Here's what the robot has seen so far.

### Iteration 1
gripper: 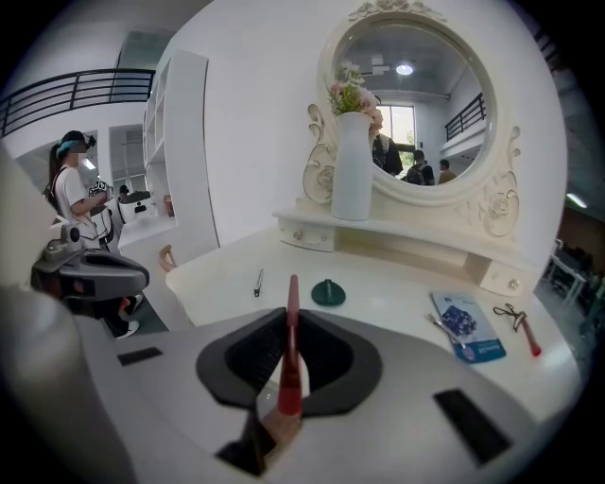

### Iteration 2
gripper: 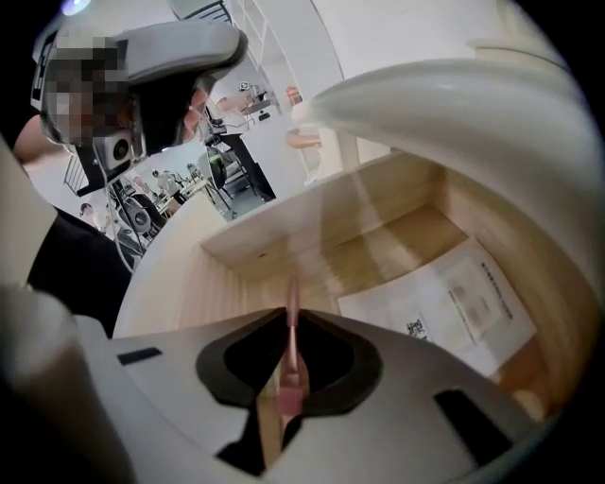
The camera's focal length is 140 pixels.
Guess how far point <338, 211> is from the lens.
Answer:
120 millimeters
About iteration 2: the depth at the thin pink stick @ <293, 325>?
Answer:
100 millimeters
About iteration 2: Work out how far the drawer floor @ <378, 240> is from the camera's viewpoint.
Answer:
139 millimeters
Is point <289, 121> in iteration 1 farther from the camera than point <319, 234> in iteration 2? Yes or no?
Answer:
yes
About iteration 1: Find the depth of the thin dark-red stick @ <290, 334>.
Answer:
97 millimeters
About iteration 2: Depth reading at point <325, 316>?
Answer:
90 millimeters
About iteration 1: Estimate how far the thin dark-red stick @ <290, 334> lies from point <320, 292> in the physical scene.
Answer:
134 millimeters
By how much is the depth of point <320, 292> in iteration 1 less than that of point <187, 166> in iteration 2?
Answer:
1994 millimeters
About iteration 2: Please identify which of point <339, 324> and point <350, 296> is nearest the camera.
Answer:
point <339, 324>
